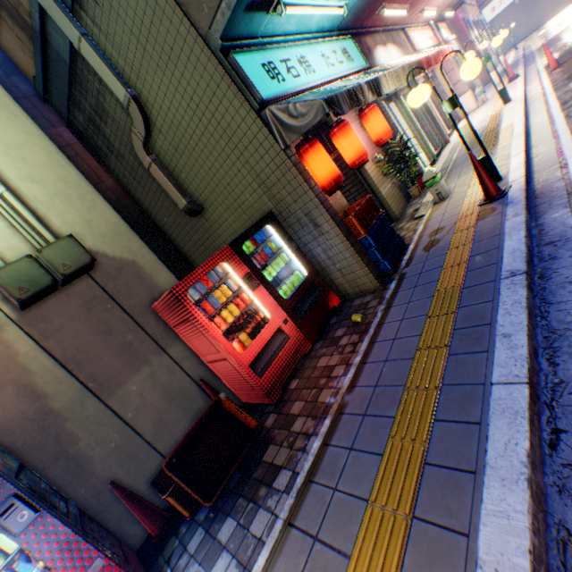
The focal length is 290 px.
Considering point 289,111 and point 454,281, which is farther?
point 289,111

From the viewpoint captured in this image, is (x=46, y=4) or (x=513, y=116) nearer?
(x=46, y=4)

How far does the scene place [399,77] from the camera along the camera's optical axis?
5.82 metres

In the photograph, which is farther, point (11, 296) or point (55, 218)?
point (55, 218)

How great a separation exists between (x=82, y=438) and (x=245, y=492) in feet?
6.59

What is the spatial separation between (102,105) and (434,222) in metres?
6.89

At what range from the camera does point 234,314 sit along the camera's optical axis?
407 centimetres

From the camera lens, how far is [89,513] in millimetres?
3186

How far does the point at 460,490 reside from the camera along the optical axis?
175cm

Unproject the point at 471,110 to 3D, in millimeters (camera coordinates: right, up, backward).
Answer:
(8425, 7978, -12992)

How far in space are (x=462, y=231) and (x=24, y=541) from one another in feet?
19.6

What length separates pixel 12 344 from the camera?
3.19 metres

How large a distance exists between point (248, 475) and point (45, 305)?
10.3 feet

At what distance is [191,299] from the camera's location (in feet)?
12.3

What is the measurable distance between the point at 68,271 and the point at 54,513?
239 centimetres

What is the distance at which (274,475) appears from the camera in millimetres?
2902

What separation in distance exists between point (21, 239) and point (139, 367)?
2.12 metres

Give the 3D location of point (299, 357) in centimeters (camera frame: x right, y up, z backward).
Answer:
(21, -108, -437)

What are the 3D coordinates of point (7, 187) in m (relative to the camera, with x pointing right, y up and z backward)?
(-3.46, 1.23, -3.56)

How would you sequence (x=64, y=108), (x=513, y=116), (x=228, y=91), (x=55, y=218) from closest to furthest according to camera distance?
(x=55, y=218) < (x=228, y=91) < (x=64, y=108) < (x=513, y=116)

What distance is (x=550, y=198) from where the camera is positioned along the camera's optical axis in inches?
156

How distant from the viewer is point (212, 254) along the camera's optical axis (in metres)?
6.75

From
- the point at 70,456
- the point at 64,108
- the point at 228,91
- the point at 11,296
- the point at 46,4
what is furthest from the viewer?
the point at 64,108
